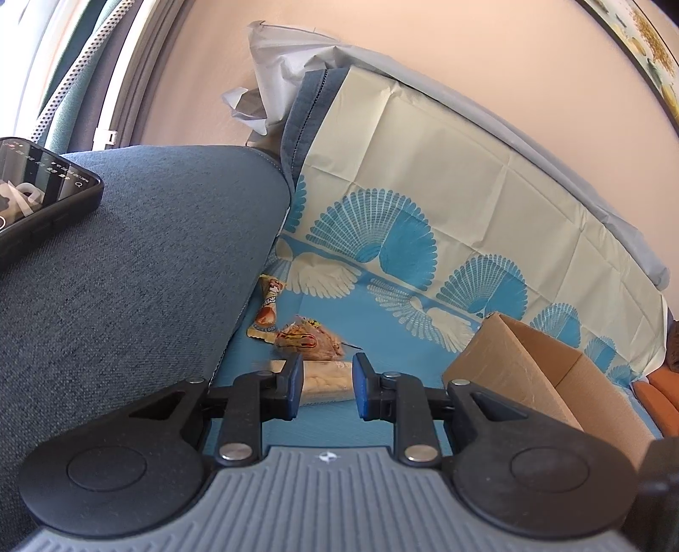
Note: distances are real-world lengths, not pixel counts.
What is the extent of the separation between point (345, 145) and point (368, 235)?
0.174m

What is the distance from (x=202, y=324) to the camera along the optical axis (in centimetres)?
14.8

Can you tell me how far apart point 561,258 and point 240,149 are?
31.02 inches

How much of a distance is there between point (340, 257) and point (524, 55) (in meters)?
0.826

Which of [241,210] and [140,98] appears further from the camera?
[140,98]

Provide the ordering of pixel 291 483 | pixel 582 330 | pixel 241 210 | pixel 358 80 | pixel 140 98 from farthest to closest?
pixel 582 330 → pixel 140 98 → pixel 358 80 → pixel 241 210 → pixel 291 483

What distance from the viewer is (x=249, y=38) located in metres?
0.511

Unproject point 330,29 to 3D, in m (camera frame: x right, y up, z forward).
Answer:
(0.001, 0.630, 0.596)

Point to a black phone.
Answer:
(38, 191)

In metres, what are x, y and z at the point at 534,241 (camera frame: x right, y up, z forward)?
(0.490, 0.100, 0.640)

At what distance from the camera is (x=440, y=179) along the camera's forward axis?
58.7 centimetres

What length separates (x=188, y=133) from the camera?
2.268ft

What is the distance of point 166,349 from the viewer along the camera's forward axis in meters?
0.111

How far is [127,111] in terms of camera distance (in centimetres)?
56.4

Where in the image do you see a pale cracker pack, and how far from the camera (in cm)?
(326,377), 30.4 cm

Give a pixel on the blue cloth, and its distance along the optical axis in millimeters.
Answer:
(339, 424), 287 millimeters

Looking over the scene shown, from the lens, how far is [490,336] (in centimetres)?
36.9

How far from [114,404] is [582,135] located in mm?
1188

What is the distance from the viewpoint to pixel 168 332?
115 millimetres

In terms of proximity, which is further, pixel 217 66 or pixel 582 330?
pixel 582 330

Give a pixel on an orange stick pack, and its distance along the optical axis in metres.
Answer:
(267, 309), 0.373 metres

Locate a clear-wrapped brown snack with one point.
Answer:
(309, 339)
